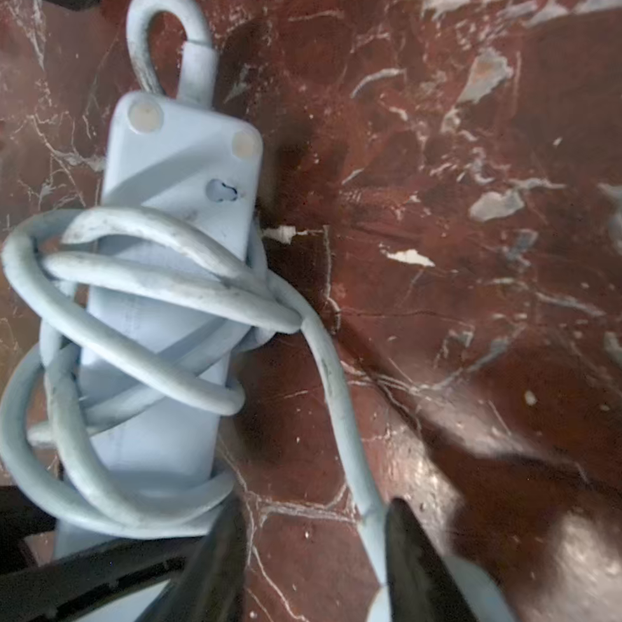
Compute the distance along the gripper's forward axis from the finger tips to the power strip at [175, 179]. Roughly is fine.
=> The power strip at [175, 179]: 0.06 m.
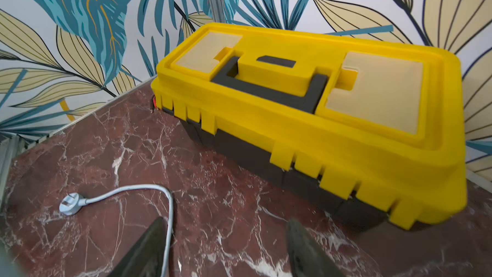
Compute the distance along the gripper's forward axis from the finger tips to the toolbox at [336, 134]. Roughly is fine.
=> The toolbox at [336, 134]: 0.07 m.
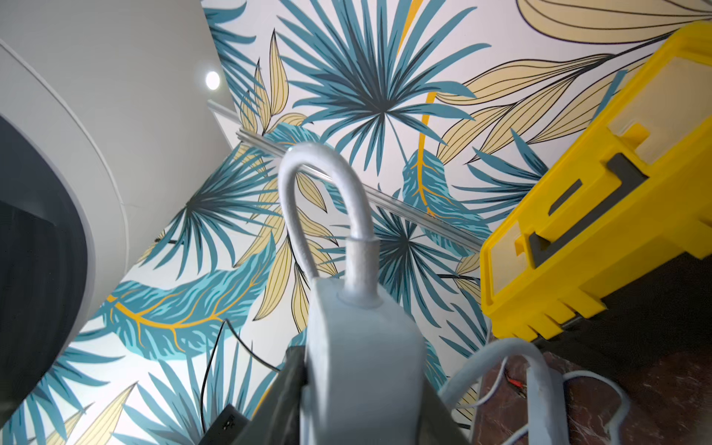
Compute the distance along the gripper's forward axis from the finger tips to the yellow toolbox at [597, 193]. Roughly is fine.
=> The yellow toolbox at [597, 193]: 0.19 m.
